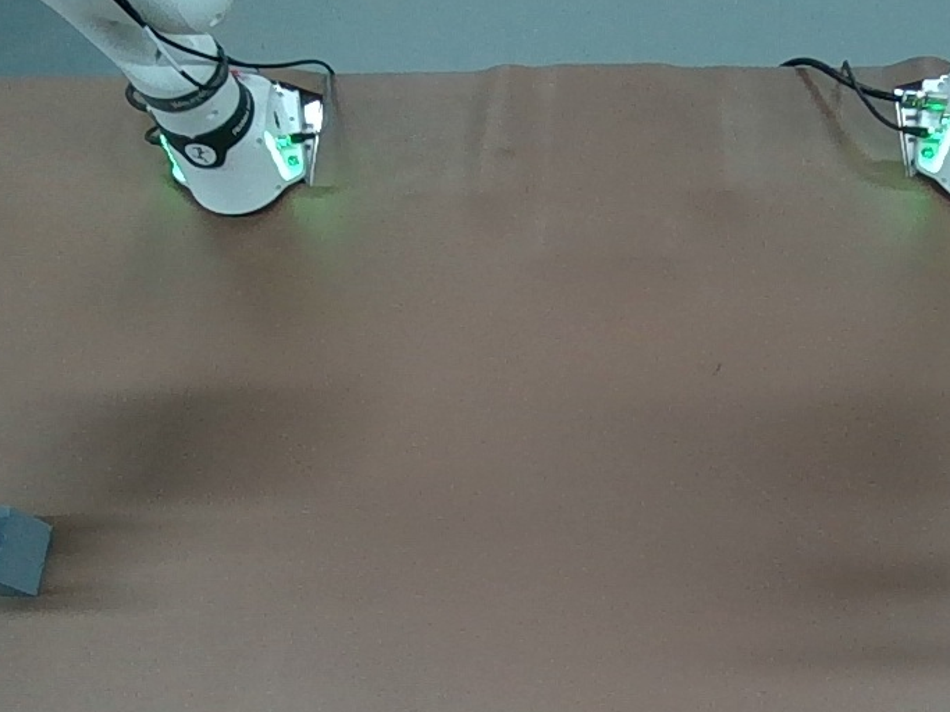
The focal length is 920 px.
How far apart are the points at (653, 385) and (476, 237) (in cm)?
33.5
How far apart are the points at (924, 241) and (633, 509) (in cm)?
56.0
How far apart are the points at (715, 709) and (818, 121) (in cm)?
85.6
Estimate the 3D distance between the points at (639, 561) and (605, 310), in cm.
35.1
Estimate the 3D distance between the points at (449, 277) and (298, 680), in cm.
56.3
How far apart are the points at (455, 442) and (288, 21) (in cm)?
190.3
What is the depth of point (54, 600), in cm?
110.1
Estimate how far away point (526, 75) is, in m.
1.365
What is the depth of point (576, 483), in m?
1.143
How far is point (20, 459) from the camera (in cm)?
116.6
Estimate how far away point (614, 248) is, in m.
1.246
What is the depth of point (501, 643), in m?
1.077
